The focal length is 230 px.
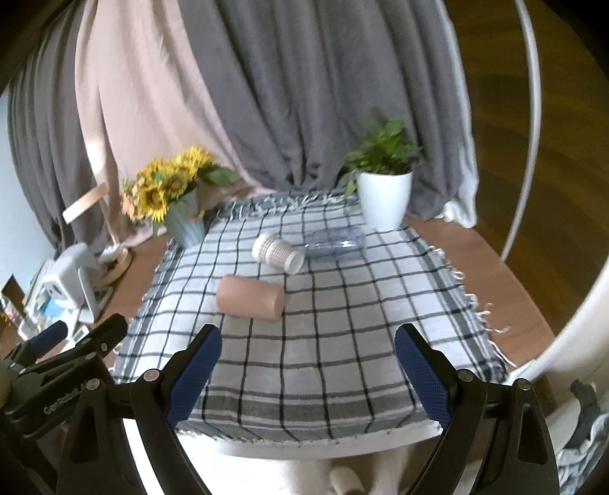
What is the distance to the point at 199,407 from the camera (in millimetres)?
276

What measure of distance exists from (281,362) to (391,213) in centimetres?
42.3

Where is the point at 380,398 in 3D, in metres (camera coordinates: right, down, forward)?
(0.100, 0.186, 0.267)

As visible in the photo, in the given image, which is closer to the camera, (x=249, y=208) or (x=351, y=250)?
(x=351, y=250)

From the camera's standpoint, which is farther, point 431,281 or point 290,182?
point 290,182

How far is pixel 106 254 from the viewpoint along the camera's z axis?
1.923 ft

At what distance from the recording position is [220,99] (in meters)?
0.515

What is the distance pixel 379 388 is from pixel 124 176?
34.99 inches

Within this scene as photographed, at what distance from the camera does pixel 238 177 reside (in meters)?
0.623

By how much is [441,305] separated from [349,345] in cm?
18.7

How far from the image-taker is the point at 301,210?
70.4 cm

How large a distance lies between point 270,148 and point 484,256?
2.100 feet

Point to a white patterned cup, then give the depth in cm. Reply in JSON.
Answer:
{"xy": [278, 253], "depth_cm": 46.7}

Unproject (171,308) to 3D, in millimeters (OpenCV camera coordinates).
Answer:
(-298, 104, 443)

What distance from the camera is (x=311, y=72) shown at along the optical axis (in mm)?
432

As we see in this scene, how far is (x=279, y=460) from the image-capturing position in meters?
0.414

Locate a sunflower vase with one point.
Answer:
[179, 202]

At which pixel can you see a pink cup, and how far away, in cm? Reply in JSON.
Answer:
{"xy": [251, 297], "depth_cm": 37.6}

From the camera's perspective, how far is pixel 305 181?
27.42 inches

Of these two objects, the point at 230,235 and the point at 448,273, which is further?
the point at 230,235

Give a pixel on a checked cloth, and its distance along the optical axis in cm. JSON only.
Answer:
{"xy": [324, 343], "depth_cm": 35.2}

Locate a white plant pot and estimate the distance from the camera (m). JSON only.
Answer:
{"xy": [385, 198], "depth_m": 0.514}

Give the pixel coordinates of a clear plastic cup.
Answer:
[335, 244]
